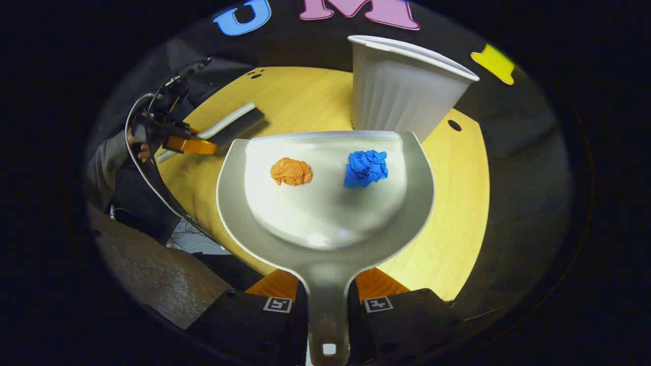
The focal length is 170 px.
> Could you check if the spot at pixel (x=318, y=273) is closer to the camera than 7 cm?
no
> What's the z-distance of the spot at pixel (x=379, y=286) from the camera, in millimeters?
83 mm
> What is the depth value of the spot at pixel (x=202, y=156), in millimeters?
306 mm
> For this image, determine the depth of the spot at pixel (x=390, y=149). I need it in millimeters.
173 mm
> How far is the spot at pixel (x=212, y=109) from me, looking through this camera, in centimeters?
39.3 cm
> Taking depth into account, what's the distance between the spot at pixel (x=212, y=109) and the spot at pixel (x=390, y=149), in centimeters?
57.4 cm
